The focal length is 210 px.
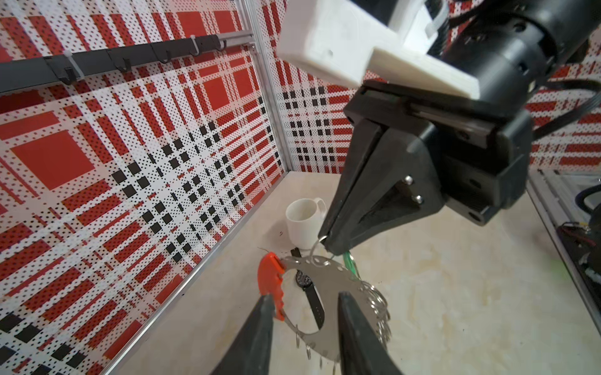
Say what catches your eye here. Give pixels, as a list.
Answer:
- keyring [332, 277]
- keys [350, 263]

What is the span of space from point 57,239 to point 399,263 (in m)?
0.623

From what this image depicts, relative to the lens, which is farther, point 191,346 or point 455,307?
point 191,346

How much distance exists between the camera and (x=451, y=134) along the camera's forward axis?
4.27 inches

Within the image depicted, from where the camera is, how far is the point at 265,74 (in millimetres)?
719

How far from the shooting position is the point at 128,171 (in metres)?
0.436

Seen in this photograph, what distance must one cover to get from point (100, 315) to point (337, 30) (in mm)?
619

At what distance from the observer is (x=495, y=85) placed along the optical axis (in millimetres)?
110

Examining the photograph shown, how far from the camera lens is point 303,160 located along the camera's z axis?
878 millimetres

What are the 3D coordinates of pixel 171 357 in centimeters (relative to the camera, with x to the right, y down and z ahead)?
(-24.8, 29.8, 39.0)

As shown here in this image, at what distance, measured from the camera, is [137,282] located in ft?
1.562

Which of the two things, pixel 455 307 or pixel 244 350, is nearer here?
pixel 244 350

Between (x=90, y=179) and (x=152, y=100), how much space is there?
18.6cm

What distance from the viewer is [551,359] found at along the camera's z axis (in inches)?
11.08

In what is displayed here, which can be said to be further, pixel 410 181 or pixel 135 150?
pixel 135 150

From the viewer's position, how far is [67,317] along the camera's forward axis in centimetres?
38.0

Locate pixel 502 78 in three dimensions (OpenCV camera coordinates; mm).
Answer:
(103, -52, 110)

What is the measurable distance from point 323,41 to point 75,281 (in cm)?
56.7
